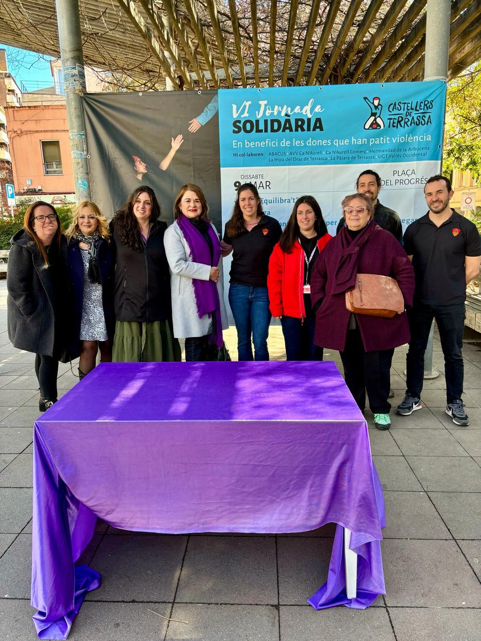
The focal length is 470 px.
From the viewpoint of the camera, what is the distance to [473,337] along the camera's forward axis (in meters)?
6.21

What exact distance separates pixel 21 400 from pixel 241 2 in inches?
208

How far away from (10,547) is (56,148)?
23735 mm

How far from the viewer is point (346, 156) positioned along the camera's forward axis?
167 inches

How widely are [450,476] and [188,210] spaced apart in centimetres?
241

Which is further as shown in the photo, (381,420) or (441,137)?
(441,137)

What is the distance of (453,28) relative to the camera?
4.95 m

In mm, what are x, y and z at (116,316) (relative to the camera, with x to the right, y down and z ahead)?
(-908, -29, 3424)

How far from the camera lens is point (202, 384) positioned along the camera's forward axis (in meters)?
2.24

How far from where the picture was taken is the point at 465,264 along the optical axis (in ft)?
11.1

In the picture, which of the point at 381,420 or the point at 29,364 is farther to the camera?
the point at 29,364

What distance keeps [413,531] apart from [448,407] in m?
1.57

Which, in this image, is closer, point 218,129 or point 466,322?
point 218,129

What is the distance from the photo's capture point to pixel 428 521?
238 cm

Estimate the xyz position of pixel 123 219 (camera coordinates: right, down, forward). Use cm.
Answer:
(-83, -71, 329)

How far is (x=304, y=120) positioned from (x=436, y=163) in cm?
124

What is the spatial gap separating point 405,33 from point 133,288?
4662 millimetres

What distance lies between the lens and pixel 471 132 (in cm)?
1052

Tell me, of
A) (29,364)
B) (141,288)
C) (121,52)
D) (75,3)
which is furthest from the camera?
(121,52)

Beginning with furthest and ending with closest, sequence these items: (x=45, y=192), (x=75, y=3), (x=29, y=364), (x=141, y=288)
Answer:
(x=45, y=192), (x=29, y=364), (x=75, y=3), (x=141, y=288)

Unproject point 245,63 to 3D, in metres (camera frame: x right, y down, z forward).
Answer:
(0.09, -4.51, 8.19)

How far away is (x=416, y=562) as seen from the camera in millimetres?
2086

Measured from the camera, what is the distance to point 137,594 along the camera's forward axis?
1937 millimetres
